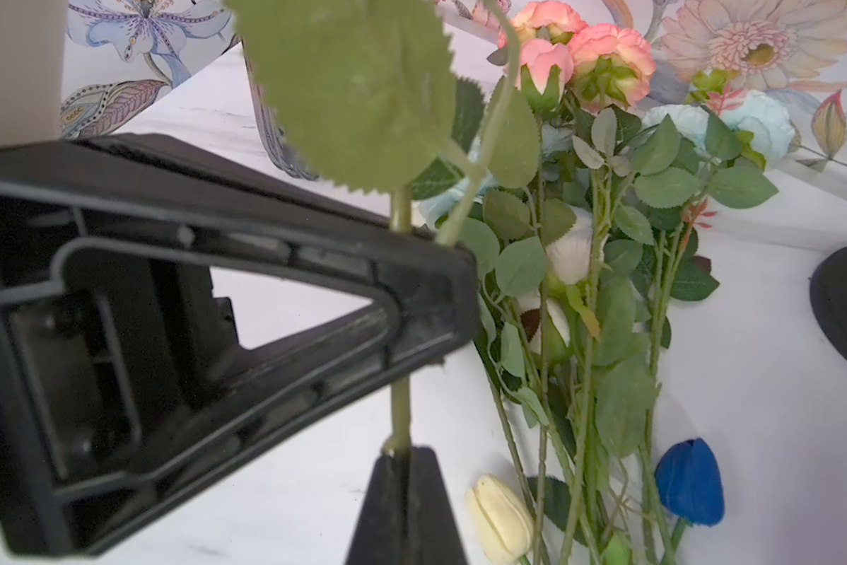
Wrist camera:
Prompt: Would you mind estimating how wide the blue tulip near 690,482 is?
Response: 3.5 cm

Prompt: What's the distance from my viewpoint to the white tulip near 498,519?
Response: 27.3 cm

